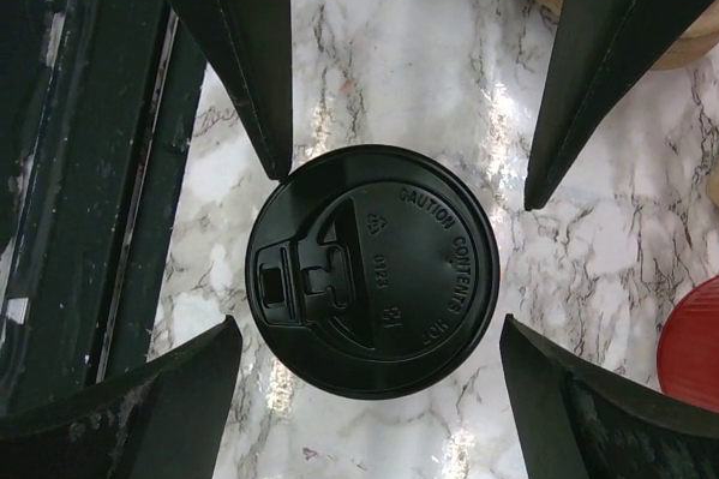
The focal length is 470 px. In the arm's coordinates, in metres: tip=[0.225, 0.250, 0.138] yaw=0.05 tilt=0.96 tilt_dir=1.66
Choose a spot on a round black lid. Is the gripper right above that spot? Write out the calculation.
Round black lid: pixel (372, 264)
Where the gripper would land: (370, 335)
Error right in the image ≈ 0.001 m
Error up in the image ≈ 0.023 m
Image right, in the arm's axes = (cos(yaw), sin(yaw)) = (cos(0.05), sin(0.05)) = (0.999, 0.050)
Image up, in the arm's axes = (-sin(yaw), cos(yaw)) = (-0.050, 0.999)
Move = error right · image right + error up · image up = 0.001 · (0.999, 0.050) + 0.023 · (-0.050, 0.999) = (0.000, 0.023) m
New position = tip + move = (0.225, 0.250) + (0.000, 0.023) = (0.225, 0.273) m
Distance to move = √(0.000² + 0.023²) = 0.023 m
Lined up (within 0.02 m)? 0.023 ≥ 0.02, so no
